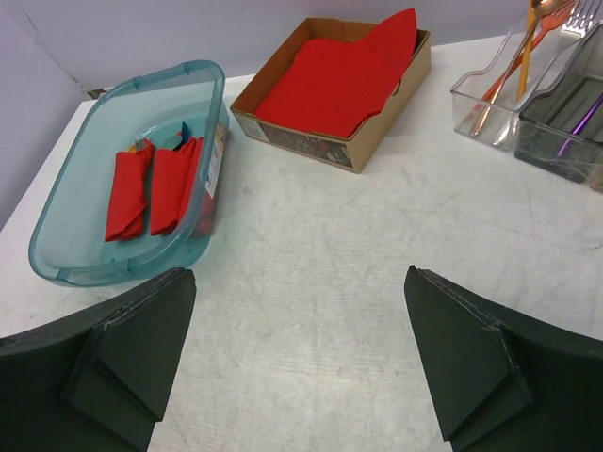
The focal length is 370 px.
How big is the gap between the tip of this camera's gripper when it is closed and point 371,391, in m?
0.248

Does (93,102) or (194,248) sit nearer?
(194,248)

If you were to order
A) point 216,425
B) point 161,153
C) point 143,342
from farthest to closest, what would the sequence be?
point 161,153, point 216,425, point 143,342

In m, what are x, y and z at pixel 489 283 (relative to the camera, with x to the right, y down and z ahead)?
(0.186, 0.058, 0.361)

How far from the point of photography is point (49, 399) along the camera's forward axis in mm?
65

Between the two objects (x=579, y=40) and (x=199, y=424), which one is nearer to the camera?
(x=199, y=424)

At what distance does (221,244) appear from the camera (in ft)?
1.602

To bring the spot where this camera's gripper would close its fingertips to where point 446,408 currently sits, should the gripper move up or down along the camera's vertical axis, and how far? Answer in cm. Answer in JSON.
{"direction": "down", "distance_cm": 3.6}

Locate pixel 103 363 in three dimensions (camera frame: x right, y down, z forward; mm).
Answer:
(-44, 31, 82)

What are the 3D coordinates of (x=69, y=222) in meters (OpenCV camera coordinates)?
(-0.335, -0.003, 0.534)

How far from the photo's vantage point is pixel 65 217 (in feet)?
1.734

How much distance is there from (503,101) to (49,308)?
66.2 cm

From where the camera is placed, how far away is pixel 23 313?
536 mm

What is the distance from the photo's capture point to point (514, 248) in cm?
37.1

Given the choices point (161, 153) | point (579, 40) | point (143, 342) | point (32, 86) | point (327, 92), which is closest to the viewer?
point (143, 342)

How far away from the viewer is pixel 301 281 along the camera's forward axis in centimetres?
42.5

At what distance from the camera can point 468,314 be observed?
0.313ft

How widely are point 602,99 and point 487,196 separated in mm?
156

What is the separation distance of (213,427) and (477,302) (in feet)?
1.156

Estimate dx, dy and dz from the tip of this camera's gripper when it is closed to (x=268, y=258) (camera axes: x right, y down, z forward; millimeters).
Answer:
(-34, 22, 305)

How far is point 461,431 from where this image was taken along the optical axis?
0.330 feet

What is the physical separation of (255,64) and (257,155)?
0.796 feet

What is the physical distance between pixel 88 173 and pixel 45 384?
0.604m

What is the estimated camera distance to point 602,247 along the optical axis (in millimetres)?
347

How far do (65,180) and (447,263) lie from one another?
1.729ft

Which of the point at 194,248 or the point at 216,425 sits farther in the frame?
the point at 194,248

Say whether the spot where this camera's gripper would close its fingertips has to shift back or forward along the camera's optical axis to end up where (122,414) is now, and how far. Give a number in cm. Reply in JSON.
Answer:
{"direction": "back", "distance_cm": 5.7}
